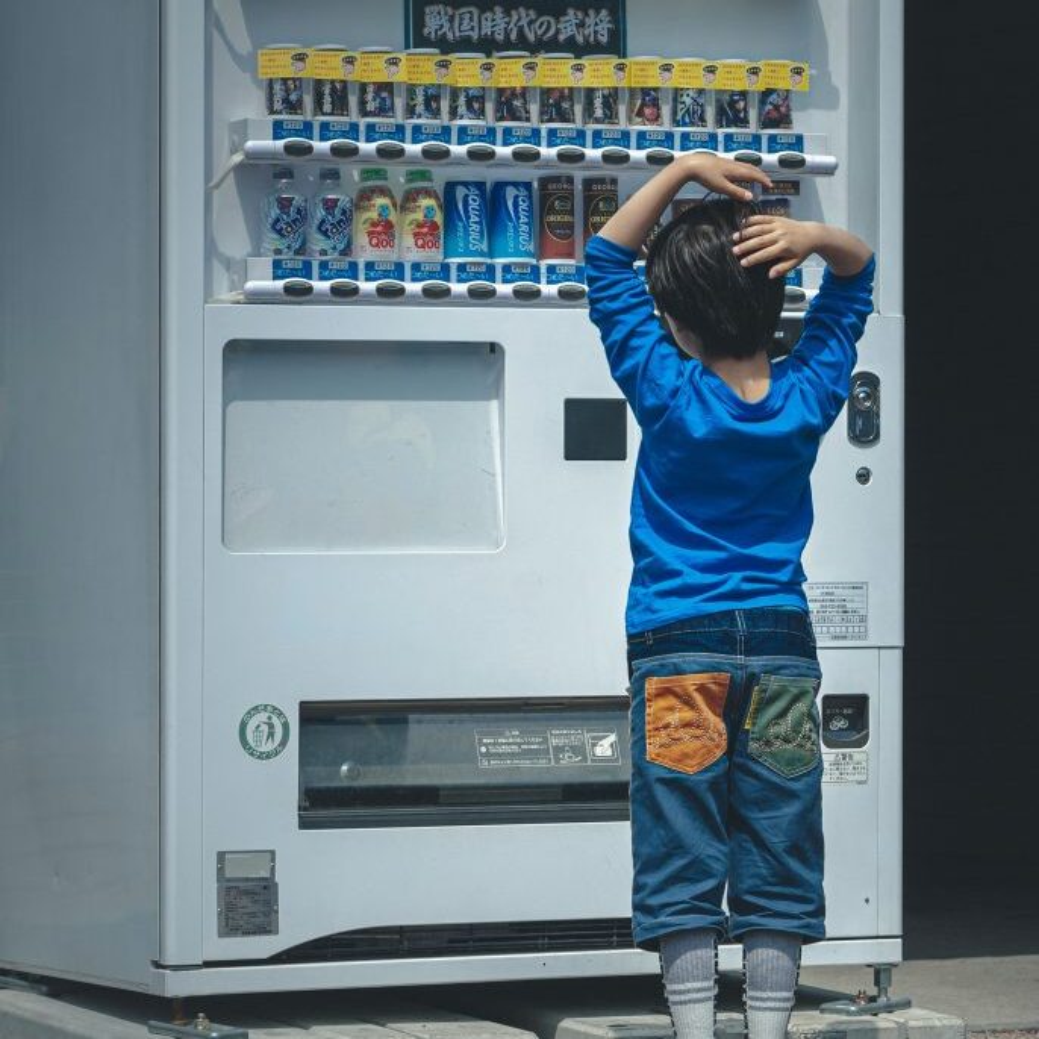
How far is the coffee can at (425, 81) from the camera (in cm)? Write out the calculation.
Edges: (425, 49), (425, 121)
Physical size ≈ 15.1 cm
Apparent size = 121 − 49 = 72 px
Focal length ≈ 3880 px
Depth = focal length × physical size ÷ apparent size = 3880 × 15.1 ÷ 72 = 813.7 cm
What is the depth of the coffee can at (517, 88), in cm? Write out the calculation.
Edges: (514, 53), (514, 123)
Physical size ≈ 15.0 cm
Apparent size = 123 − 53 = 70 px
Depth = focal length × physical size ÷ apparent size = 3880 × 15.0 ÷ 70 = 831.4 cm
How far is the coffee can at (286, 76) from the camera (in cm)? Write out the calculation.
Edges: (283, 45), (283, 117)
Physical size ≈ 14.8 cm
Apparent size = 117 − 45 = 72 px
Depth = focal length × physical size ÷ apparent size = 3880 × 14.8 ÷ 72 = 797.6 cm
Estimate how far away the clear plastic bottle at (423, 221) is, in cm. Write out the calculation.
Edges: (421, 169), (420, 262)
Physical size ≈ 19.5 cm
Apparent size = √((421 − 420)² + (262 − 169)²) = 93 px
Depth = focal length × physical size ÷ apparent size = 3880 × 19.5 ÷ 93 = 813.5 cm
